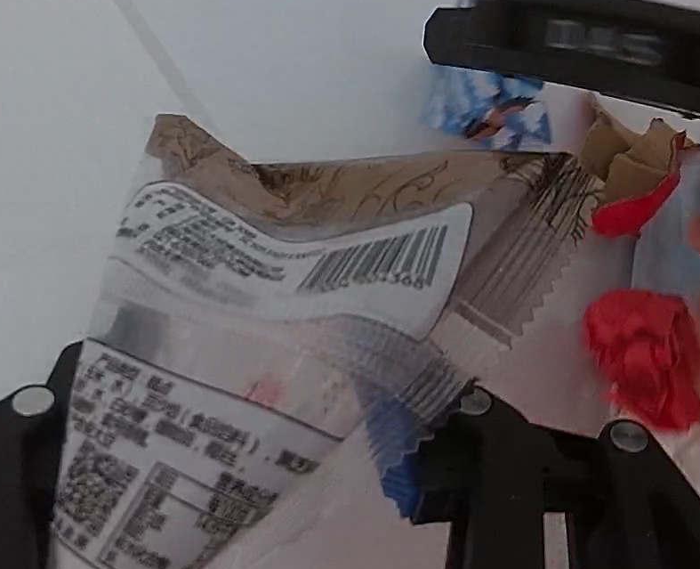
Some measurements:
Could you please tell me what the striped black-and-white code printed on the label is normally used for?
Scanning to identify a product
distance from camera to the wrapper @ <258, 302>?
7.7 cm
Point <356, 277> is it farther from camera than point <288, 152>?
no
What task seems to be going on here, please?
Picking up discarded packaging
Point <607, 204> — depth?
23.5 cm
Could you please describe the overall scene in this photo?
A clear and brown plastic packet with printed labels sits between black gripper parts at the bottom of the view. Crumpled red, brown and blue pieces lie to the right on a pale surface. A black object with blurry raised lettering is at the top right.
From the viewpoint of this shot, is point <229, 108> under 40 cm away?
yes
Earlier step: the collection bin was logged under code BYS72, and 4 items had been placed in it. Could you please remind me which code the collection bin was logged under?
The collection bin was logged under code BYS72.
